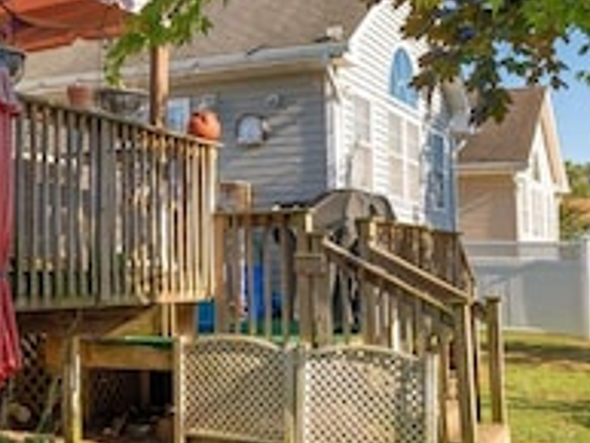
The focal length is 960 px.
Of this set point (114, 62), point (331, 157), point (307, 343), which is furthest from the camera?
point (331, 157)

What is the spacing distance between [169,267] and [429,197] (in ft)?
38.9

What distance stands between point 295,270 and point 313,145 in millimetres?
6163

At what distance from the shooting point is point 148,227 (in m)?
7.46

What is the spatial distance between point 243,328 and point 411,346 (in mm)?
2018

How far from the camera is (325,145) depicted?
14199 millimetres

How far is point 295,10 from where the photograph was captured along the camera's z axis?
15.5 meters

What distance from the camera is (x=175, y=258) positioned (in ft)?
25.6

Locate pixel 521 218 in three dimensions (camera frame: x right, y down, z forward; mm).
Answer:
(6447, -98, 27512)

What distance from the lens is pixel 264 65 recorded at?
14356mm

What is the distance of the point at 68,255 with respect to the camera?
651 cm

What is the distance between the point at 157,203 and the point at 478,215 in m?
21.1

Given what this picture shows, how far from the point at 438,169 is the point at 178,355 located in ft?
40.4

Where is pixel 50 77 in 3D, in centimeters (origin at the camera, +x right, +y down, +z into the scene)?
(-424, -250, 1665)

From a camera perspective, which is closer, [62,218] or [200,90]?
[62,218]

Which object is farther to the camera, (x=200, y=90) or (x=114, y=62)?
(x=200, y=90)

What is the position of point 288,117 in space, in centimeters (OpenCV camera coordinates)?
(-10, -158, 1458)

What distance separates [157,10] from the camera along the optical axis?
566 cm

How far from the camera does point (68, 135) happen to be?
651 centimetres

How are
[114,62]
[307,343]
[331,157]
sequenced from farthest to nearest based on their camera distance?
[331,157]
[307,343]
[114,62]

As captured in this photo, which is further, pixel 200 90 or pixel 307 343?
pixel 200 90

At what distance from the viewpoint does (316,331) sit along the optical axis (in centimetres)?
806

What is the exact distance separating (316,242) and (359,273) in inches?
22.2
